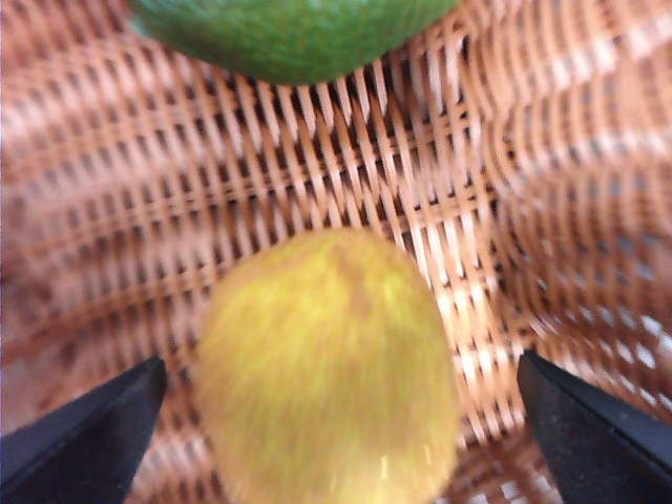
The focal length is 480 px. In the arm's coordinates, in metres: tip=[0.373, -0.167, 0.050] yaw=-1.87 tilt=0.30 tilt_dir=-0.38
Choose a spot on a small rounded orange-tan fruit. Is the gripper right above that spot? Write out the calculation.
Small rounded orange-tan fruit: at (332, 369)
Going straight down, the gripper lands at: (347, 367)
Gap right in the image: about -0.004 m
Gap up in the image: about 0.009 m
Image right, in the arm's axes = (cos(yaw), sin(yaw)) = (cos(-1.87), sin(-1.87)) = (-0.295, -0.956)
Image up, in the arm's axes = (-sin(yaw), cos(yaw)) = (0.956, -0.295)
Move = gap right * image right + gap up * image up = -0.004 * (-0.295, -0.956) + 0.009 * (0.956, -0.295) = (0.010, 0.001) m
New position = tip + move = (0.373, -0.167) + (0.010, 0.001) = (0.383, -0.166) m
Length of the move = sqrt(0.010^2 + 0.001^2) = 0.010 m
Lined up (within 0.02 m)? 0.010 < 0.02, so yes
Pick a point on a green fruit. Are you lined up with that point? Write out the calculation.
Green fruit: at (289, 32)
Going straight down, the gripper lands at: (347, 367)
Gap right in the image: about -0.012 m
Gap up in the image: about 0.074 m
Image right, in the arm's axes = (cos(yaw), sin(yaw)) = (cos(-1.87), sin(-1.87)) = (-0.295, -0.956)
Image up, in the arm's axes = (-sin(yaw), cos(yaw)) = (0.956, -0.295)
Move = gap right * image right + gap up * image up = -0.012 * (-0.295, -0.956) + 0.074 * (0.956, -0.295) = (0.074, -0.010) m
New position = tip + move = (0.373, -0.167) + (0.074, -0.010) = (0.447, -0.177) m
Length of the move = sqrt(0.074^2 + (-0.010)^2) = 0.075 m
Lined up (within 0.02 m)? 0.075 >= 0.02, so no
